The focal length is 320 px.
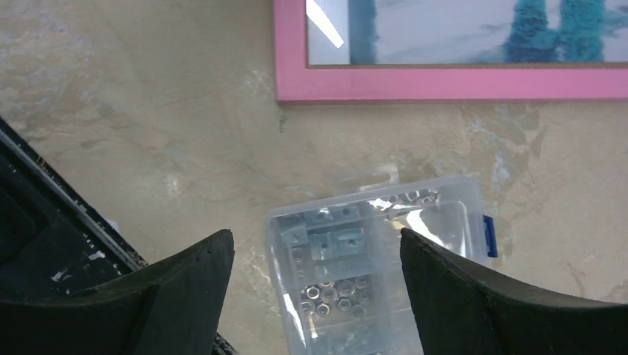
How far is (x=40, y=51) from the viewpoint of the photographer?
213 millimetres

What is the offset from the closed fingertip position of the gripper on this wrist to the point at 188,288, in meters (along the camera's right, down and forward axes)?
(-0.039, 0.007, -0.049)

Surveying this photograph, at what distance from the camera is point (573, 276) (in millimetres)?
253

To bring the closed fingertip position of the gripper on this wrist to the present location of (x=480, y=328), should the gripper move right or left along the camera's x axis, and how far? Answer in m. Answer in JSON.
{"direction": "right", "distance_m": 0.041}

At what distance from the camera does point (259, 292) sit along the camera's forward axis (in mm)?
238

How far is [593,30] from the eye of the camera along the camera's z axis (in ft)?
0.747

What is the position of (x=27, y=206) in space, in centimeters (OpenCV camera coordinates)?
(-20.4, 1.7, 22.1)

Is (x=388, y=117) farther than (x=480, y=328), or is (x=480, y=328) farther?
(x=388, y=117)

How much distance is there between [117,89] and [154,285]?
0.628 feet

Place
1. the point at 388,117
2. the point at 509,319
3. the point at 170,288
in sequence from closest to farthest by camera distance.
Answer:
the point at 509,319
the point at 170,288
the point at 388,117

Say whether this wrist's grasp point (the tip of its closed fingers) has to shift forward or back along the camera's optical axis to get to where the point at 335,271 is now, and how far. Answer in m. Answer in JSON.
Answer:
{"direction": "forward", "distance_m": 0.076}

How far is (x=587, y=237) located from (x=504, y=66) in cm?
15.2

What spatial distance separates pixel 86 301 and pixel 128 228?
18.7 centimetres

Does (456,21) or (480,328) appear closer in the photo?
(480,328)

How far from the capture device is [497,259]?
248 millimetres

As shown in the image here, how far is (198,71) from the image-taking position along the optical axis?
0.221m

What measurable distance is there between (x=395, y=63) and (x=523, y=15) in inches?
3.89

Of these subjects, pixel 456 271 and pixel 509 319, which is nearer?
pixel 509 319

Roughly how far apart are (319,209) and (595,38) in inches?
9.14

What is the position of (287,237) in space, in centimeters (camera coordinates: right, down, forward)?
(-2.3, 3.9, 22.6)

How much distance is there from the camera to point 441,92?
21.4cm

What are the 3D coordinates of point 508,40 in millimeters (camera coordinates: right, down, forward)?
(133, -100, 224)

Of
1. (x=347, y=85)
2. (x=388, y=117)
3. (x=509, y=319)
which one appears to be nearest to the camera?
(x=509, y=319)

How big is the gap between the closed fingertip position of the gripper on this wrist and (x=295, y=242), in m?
0.079

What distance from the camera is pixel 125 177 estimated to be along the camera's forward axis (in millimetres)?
224

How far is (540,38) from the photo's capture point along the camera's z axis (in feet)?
0.740

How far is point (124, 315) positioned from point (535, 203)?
27.3 centimetres
